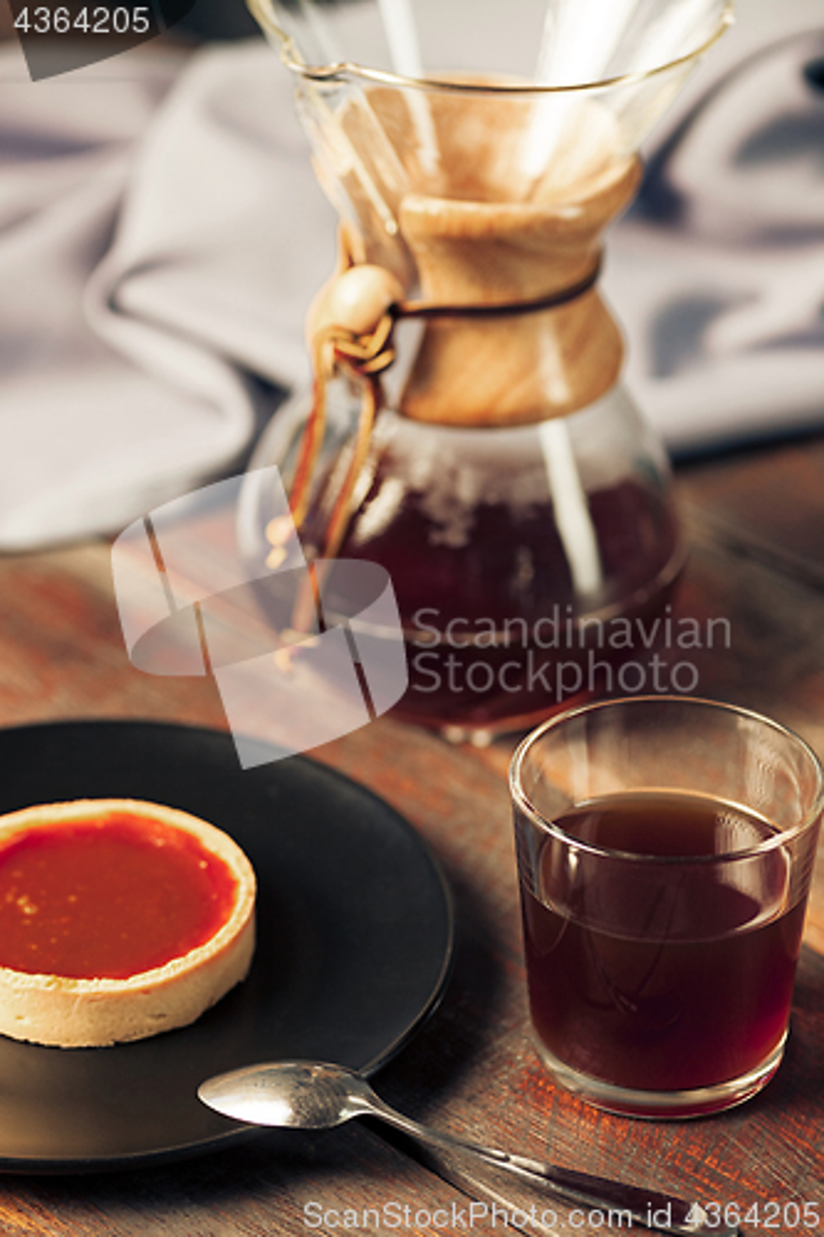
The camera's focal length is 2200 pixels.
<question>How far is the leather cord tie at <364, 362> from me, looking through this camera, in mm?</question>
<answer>about 650 millimeters</answer>
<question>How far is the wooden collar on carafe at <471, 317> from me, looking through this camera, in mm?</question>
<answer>about 643 millimeters</answer>
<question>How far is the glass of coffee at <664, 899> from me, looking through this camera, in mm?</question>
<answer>about 526 millimeters</answer>
